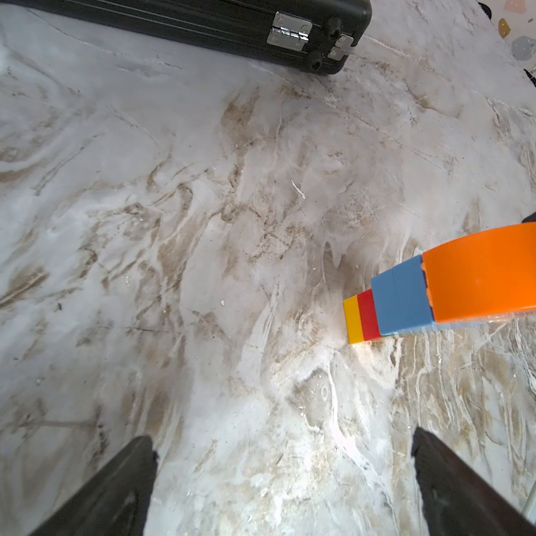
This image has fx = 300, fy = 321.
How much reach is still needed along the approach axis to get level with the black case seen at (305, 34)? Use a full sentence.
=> The approach-axis offset between the TCP and the black case is 24.3 centimeters.
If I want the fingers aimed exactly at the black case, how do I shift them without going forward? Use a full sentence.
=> The alignment correction needed for the black case in the gripper's frame is 1.8 centimeters to the right and 14.4 centimeters up.
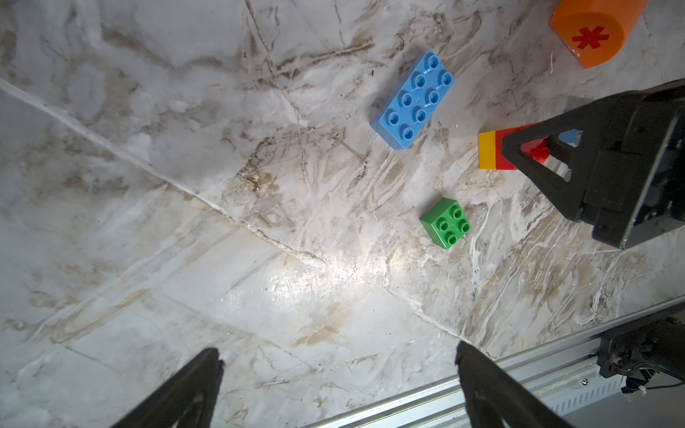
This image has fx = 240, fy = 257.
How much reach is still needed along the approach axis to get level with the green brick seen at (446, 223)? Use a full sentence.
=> The approach-axis offset between the TCP and the green brick seen at (446, 223) is 12.8 centimeters.
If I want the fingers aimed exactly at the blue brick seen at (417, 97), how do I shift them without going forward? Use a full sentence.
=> The alignment correction needed for the blue brick seen at (417, 97) in the gripper's frame is 6.1 centimeters to the right and 8.5 centimeters up.
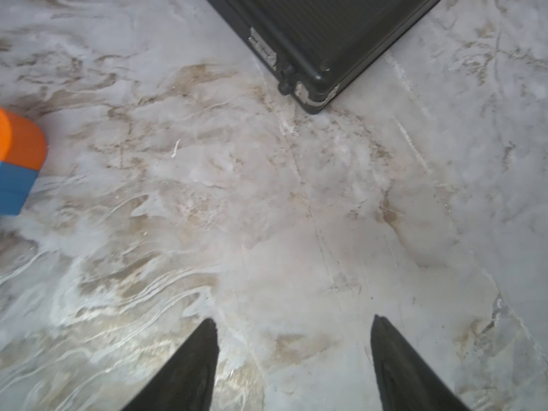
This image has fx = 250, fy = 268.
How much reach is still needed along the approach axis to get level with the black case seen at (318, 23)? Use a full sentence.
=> The approach-axis offset between the TCP and the black case seen at (318, 23) is 17.0 centimeters.
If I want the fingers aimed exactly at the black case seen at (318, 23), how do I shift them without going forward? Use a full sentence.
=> The alignment correction needed for the black case seen at (318, 23) in the gripper's frame is 1.5 centimeters to the right and 11.1 centimeters up.
